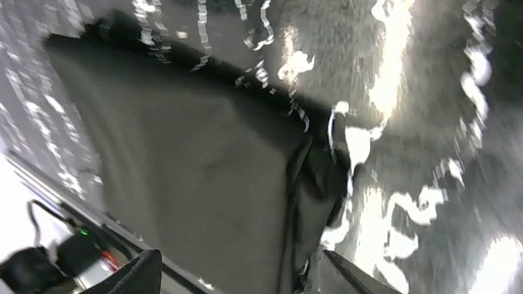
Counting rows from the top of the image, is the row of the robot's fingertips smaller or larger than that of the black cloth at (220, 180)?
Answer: larger
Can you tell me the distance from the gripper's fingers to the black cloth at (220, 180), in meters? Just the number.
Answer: 0.115
